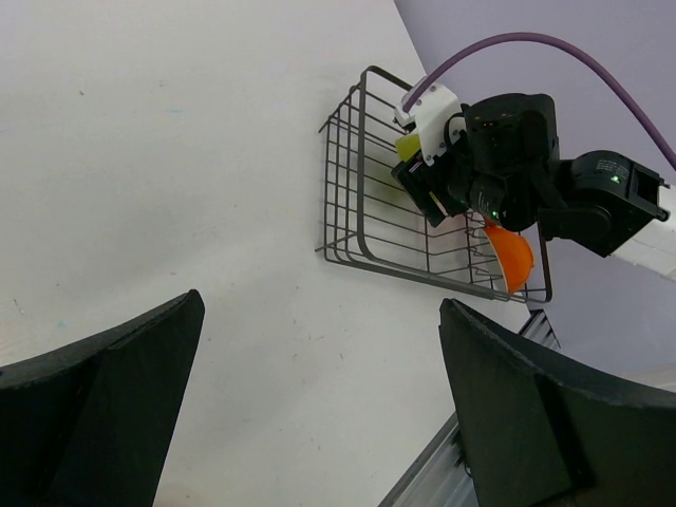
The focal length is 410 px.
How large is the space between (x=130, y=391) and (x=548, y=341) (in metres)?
0.90

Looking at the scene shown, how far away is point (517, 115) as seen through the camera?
33.9 centimetres

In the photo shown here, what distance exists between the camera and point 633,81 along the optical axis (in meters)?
0.61

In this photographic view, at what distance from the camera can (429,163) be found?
0.46 m

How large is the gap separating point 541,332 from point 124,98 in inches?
32.41

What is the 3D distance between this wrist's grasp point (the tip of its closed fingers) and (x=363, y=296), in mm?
415

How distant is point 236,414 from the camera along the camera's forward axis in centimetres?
41.9

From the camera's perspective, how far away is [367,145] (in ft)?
2.07

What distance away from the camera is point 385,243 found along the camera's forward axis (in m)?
0.61

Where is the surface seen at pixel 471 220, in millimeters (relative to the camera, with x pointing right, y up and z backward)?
(239, 63, -730)

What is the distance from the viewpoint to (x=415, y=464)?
55.3 cm

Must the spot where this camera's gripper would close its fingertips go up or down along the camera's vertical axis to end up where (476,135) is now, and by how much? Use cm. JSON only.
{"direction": "up", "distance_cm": 12.4}

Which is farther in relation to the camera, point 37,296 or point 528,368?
point 37,296

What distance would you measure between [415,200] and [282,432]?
0.30m

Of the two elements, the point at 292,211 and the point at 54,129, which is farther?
the point at 292,211

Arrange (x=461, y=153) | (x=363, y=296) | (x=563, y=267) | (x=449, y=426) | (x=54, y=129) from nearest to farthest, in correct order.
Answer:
(x=54, y=129) → (x=461, y=153) → (x=363, y=296) → (x=449, y=426) → (x=563, y=267)

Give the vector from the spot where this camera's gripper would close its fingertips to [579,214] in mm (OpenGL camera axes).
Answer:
(209, 52, -193)

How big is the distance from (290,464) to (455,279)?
39.7cm

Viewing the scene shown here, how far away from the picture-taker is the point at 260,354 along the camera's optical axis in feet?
1.47

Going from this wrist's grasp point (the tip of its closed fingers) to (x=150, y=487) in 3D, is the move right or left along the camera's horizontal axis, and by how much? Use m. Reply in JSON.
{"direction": "left", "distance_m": 0.045}

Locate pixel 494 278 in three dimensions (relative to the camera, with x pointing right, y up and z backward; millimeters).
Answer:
(279, -39, -726)

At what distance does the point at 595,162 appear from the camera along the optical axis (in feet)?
1.17

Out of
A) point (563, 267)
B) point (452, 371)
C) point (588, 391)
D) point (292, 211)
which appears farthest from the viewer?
point (563, 267)

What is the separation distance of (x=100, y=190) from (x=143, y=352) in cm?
34.3

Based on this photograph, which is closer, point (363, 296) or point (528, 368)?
point (528, 368)

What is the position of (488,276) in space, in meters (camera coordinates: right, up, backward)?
(0.268, -0.035, -0.727)

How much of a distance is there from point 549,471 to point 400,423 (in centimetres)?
51.6
